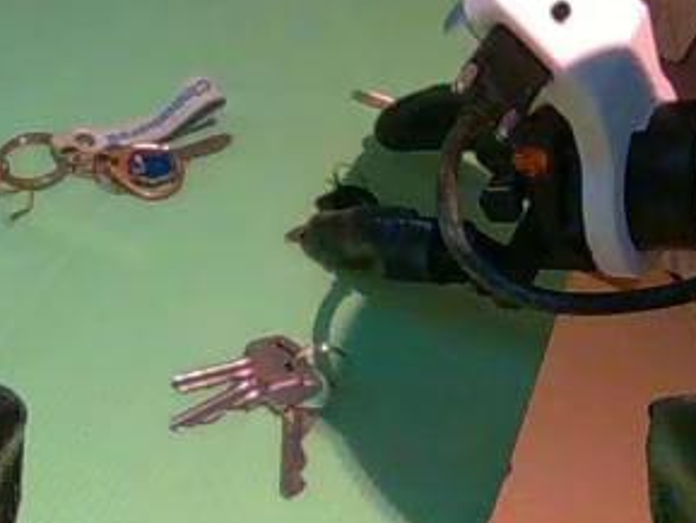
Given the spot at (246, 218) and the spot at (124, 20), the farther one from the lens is the spot at (124, 20).
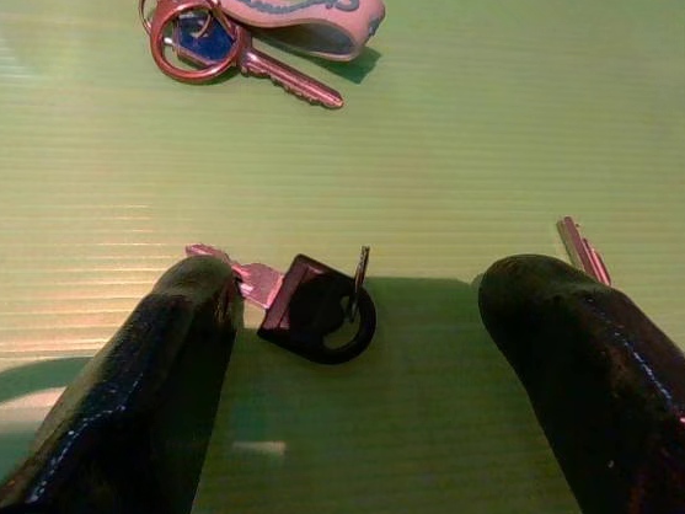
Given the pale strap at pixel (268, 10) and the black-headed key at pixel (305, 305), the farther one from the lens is the pale strap.
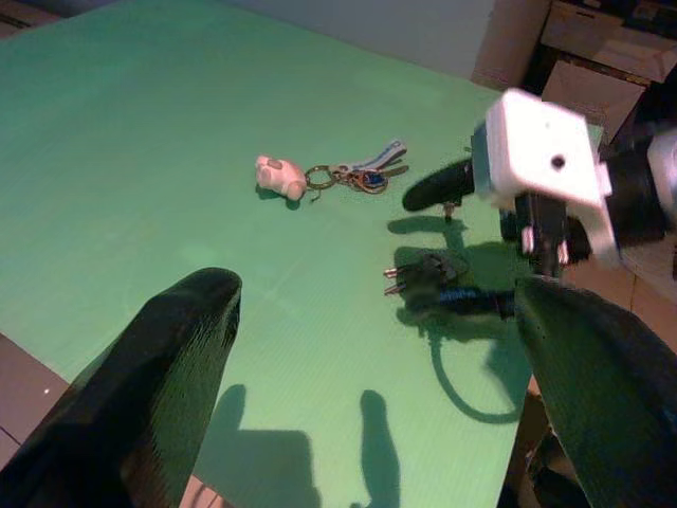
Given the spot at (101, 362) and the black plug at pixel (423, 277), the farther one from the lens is the black plug at pixel (423, 277).
